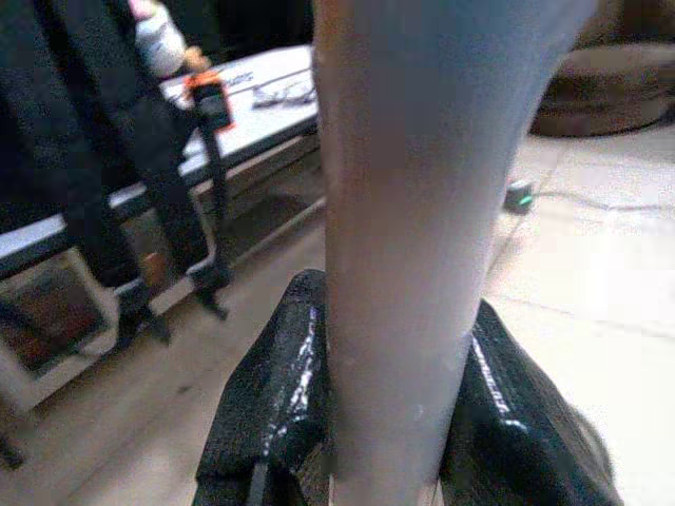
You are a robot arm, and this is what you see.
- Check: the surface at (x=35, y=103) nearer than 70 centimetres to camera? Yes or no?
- Yes
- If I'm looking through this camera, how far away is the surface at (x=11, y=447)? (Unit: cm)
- Roughly 95.8 centimetres.
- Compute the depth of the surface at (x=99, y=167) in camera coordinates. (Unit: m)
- 0.409 metres.
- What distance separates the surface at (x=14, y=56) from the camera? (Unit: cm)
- About 33.9 centimetres.
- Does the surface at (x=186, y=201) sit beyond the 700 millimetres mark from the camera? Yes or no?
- No
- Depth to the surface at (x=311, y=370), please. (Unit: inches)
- Roughly 2.4 inches from the viewpoint.
